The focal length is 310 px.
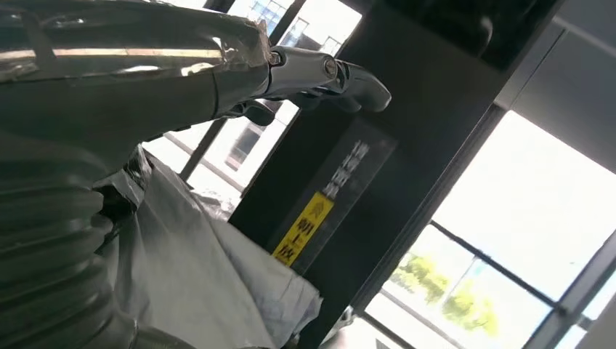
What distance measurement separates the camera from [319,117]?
0.852 ft

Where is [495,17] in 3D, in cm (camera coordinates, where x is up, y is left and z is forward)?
(11.5, -13.8, 22.9)

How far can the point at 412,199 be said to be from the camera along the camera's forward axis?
23.0 cm

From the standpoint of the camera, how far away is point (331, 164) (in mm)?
252

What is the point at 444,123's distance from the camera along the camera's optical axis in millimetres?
229

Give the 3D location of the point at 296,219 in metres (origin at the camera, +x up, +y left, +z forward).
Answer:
(-0.038, 0.011, 0.256)

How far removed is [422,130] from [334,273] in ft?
0.421

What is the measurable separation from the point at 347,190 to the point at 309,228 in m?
0.043

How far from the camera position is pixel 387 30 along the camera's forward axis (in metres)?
0.255

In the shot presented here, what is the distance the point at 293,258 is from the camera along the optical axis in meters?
0.253

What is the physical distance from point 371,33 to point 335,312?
22.7 cm

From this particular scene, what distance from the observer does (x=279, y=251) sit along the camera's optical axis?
0.843 ft

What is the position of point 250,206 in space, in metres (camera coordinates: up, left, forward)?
(-0.029, 0.050, 0.269)

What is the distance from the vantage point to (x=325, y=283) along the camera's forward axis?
0.804 feet

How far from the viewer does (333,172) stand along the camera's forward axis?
251 mm
